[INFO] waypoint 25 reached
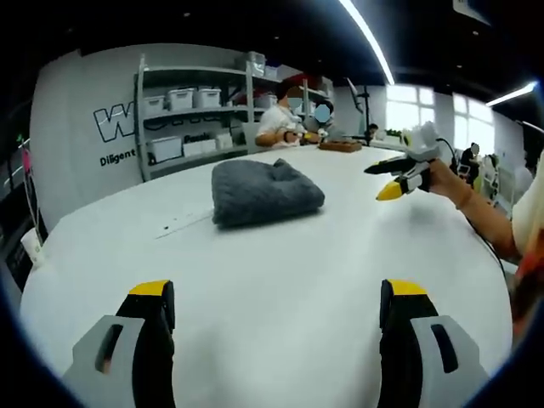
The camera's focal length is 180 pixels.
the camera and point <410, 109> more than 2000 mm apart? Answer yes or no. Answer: Yes.
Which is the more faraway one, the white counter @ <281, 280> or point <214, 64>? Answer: Point <214, 64>, it's more distant.
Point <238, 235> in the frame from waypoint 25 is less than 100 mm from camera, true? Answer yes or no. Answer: No.
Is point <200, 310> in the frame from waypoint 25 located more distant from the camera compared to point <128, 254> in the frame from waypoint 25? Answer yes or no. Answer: No.
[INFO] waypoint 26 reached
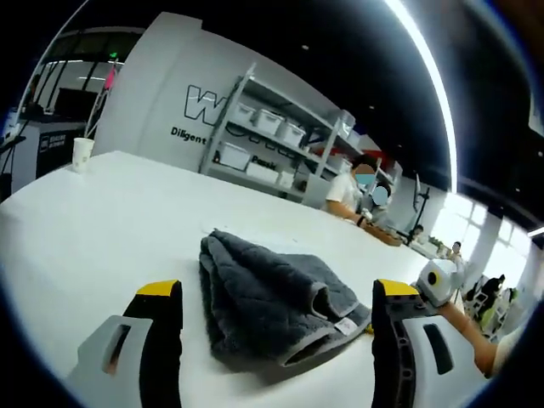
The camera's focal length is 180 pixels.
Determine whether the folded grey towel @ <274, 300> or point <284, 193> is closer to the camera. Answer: the folded grey towel @ <274, 300>
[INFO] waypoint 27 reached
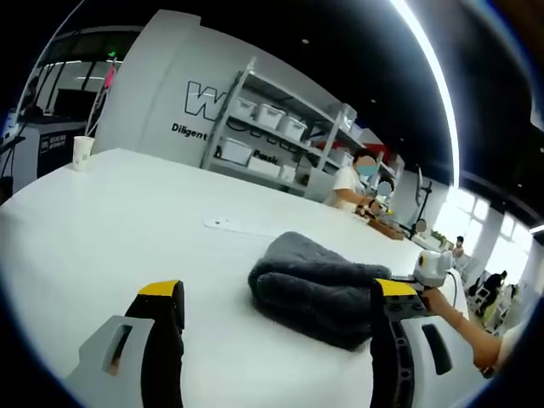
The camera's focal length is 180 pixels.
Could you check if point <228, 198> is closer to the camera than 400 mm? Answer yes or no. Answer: No.
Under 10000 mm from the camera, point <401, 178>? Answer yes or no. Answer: Yes.
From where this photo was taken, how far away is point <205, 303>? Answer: I'd say 163 mm.
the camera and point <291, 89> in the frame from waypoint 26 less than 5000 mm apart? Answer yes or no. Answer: Yes.
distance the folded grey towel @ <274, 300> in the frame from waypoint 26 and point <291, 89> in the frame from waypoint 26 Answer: Looks like 3147 mm.
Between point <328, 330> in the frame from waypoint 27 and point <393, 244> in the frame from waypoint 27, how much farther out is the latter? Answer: My estimate is 739 mm.
